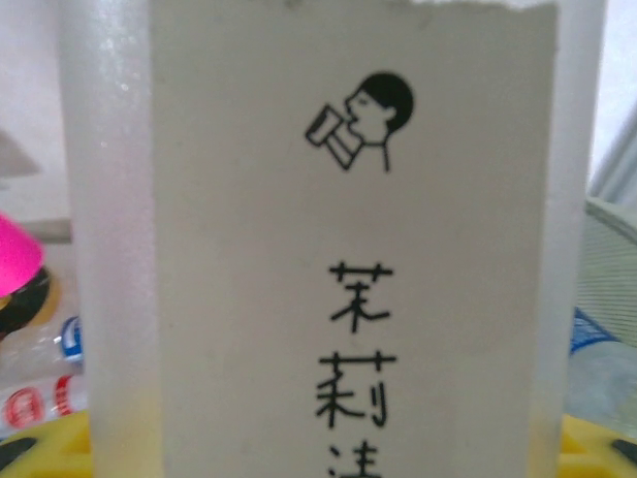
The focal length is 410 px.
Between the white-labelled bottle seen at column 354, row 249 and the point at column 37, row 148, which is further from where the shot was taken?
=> The point at column 37, row 148
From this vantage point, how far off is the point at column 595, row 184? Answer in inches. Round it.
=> Approximately 22 inches
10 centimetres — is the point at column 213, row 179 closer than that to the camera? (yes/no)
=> Yes
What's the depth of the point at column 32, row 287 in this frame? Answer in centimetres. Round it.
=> Approximately 59 centimetres
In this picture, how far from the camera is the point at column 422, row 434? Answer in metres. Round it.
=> Approximately 0.05 metres
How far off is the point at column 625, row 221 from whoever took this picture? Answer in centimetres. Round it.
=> Approximately 24 centimetres
